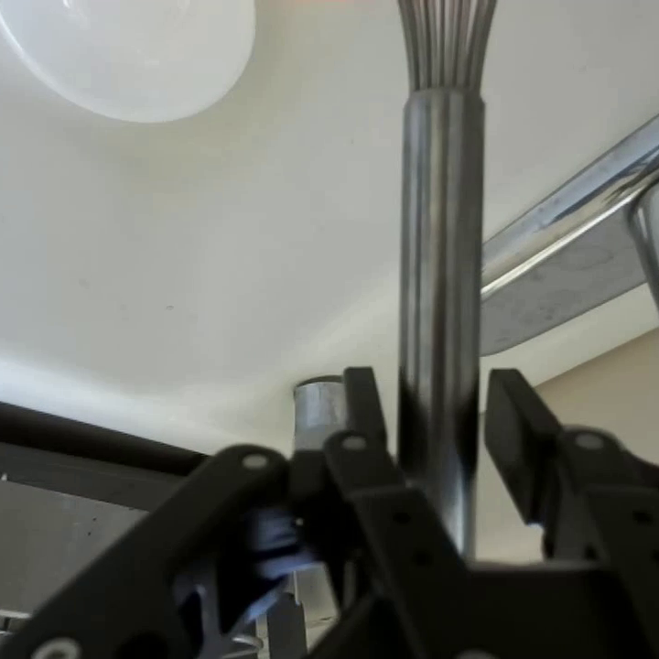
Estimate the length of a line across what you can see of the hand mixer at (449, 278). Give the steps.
Real span ~ 1.9 cm
Opposite edges: (400, 278), (481, 278)
Apparent span = 481 - 400 = 81 px
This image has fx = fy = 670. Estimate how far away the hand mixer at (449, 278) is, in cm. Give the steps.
Distance = focal length * real span / apparent span = 670 * 1.9 / 81 = 15.7 cm
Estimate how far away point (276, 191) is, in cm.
41.5
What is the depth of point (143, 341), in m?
0.398
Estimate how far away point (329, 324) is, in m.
0.346
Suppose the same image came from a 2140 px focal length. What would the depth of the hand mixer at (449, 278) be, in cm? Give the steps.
Distance = focal length * real span / apparent span = 2140 * 1.9 / 81 = 50.2 cm
